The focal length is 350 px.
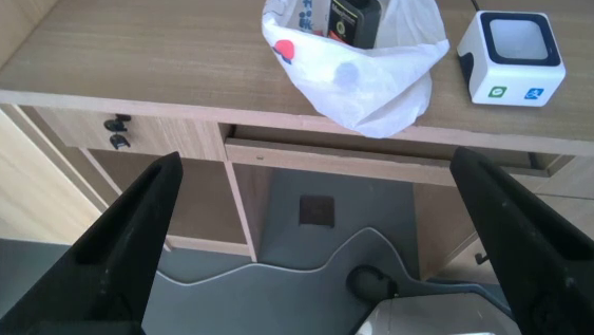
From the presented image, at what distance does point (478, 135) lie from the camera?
0.45 metres

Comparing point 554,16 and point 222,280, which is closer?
point 554,16

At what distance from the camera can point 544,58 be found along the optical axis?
443mm

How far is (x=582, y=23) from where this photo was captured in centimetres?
58.7

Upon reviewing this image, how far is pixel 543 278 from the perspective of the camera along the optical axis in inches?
3.33

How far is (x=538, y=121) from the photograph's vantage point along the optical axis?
46.2cm

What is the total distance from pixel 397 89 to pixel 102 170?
58.3 cm

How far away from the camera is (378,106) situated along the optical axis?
413 millimetres

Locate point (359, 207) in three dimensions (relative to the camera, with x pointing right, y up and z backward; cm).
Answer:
(20.6, -13.5, -116.1)

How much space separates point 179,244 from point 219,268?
142 millimetres

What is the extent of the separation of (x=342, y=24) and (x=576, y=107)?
0.33 metres

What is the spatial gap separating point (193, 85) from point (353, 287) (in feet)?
2.50

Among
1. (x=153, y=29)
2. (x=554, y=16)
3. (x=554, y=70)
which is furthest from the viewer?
(x=554, y=16)

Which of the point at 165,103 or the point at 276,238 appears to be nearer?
the point at 165,103

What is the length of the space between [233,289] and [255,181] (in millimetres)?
356

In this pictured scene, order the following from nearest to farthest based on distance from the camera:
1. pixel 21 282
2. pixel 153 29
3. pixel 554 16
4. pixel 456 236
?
pixel 153 29 < pixel 554 16 < pixel 456 236 < pixel 21 282

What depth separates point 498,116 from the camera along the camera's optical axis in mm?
463

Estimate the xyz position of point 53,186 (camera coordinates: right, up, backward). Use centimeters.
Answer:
(-50.2, -3.9, -69.1)

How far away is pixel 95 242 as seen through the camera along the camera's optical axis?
0.285ft

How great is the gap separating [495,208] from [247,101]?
1.290 ft

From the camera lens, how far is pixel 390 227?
3.677 ft

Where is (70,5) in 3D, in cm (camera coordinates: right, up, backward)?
(-38.6, 27.5, -58.0)
